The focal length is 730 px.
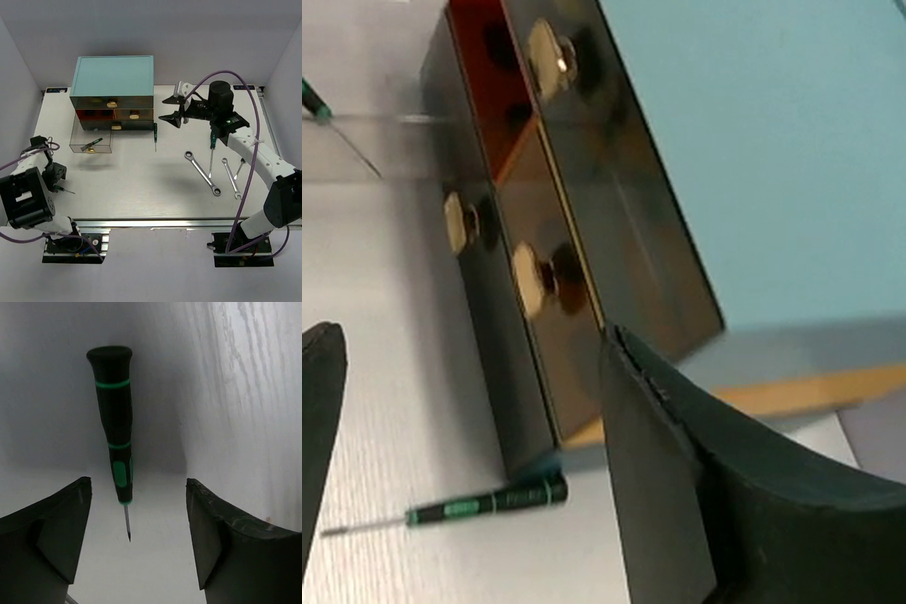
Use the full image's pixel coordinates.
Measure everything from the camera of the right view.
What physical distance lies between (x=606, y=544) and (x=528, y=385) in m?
0.125

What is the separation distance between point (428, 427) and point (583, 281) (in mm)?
160

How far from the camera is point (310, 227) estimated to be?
464 millimetres

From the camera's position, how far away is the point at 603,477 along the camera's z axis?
0.487 metres

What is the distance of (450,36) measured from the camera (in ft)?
1.627

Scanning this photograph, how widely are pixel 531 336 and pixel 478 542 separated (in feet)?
0.420

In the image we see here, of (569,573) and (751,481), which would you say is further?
(569,573)

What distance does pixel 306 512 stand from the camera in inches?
4.69

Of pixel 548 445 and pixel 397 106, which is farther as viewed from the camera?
pixel 397 106

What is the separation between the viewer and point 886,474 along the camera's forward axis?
0.580m

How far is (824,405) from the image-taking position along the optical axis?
48.5 cm

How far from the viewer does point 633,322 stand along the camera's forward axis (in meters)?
0.319

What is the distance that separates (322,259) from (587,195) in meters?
0.210

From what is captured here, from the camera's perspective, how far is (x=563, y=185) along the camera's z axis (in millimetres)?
367

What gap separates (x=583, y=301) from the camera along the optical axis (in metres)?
0.355

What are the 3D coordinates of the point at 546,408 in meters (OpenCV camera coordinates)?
(-0.032, 0.058, 0.396)

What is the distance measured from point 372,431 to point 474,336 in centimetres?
9.6

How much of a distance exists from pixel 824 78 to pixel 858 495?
353mm

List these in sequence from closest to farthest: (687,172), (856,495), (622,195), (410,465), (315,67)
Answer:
(856,495)
(687,172)
(622,195)
(410,465)
(315,67)

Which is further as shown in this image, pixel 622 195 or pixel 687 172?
pixel 622 195

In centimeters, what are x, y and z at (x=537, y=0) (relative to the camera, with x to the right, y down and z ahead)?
(-3.6, -16.3, 38.3)

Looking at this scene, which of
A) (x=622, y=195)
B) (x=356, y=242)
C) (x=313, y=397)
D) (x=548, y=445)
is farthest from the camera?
(x=356, y=242)

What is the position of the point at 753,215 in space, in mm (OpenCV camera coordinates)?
(60, -36, 307)
